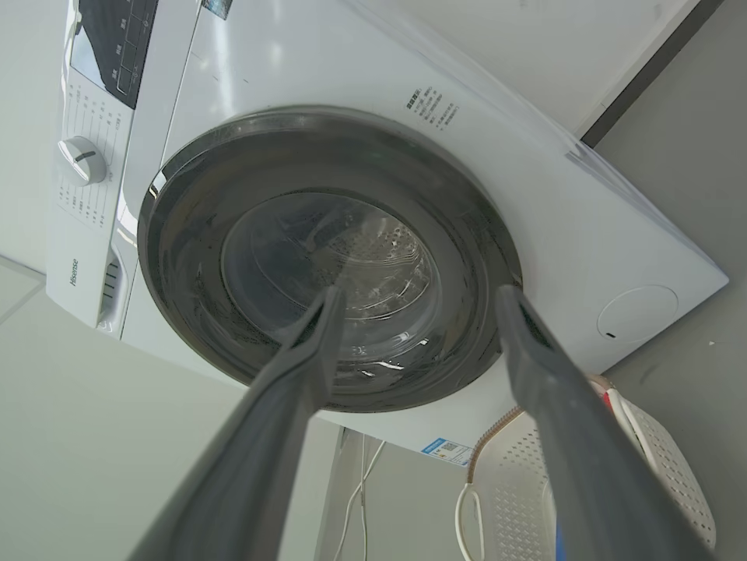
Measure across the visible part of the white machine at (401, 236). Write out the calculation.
True size ≈ 82.0 cm
Edge pixels: (65, 106), (654, 334)
Size in pixels = sqrt((654 - 65)^2 + (334 - 106)^2) = 632 px
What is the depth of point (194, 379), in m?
1.334
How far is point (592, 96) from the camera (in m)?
0.933
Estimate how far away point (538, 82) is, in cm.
92.1
